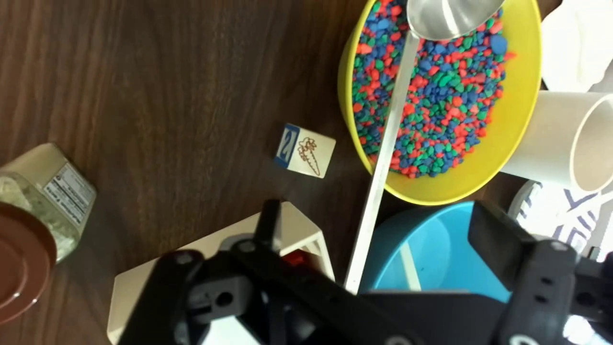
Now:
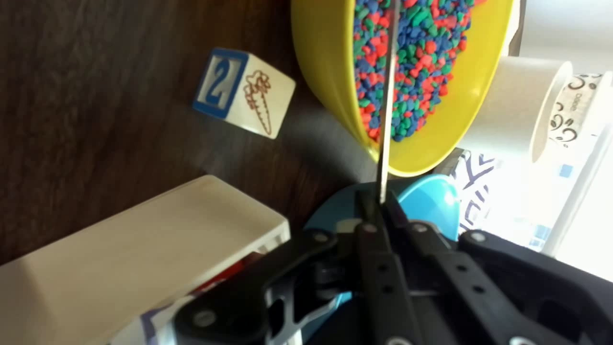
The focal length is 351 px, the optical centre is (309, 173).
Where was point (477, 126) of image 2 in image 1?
[522, 157]
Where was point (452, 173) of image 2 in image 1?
[526, 199]
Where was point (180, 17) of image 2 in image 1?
[265, 110]
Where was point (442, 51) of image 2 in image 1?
[472, 103]
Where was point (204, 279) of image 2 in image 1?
hidden
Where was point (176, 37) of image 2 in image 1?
[263, 121]
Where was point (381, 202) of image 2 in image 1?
moved
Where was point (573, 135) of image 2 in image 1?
out of view
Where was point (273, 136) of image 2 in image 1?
[321, 176]
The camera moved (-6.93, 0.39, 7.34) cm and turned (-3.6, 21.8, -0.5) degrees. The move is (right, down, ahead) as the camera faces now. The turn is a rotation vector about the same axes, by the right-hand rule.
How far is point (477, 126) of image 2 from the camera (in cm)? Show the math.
In image 1: (522, 157)
Lens distortion: small
Without the rotation = (522, 157) rotated by (3.6, -21.8, 0.5) degrees = (368, 139)
Disparity in x = 368 - 477 = -109 px
Pixels from centre = 368 - 309 = 59 px
Depth = (focal length × move right - pixels from centre × move ahead) / disparity = (351 × (-6.93) - 59 × 7.34) / (-109) = (-2432.43 - 433.06) / (-109) = -2865.49 / (-109) = 26.3 cm
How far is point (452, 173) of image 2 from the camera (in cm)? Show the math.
In image 1: (526, 199)
Lens distortion: small
Without the rotation = (526, 199) rotated by (3.6, -21.8, 0.5) degrees = (370, 176)
Disparity in x = 370 - 452 = -82 px
Pixels from centre = 370 - 309 = 61 px
Depth = (focal length × move right - pixels from centre × move ahead) / disparity = (351 × (-6.93) - 61 × 7.34) / (-82) = (-2432.43 - 447.74) / (-82) = -2880.17 / (-82) = 35.1 cm
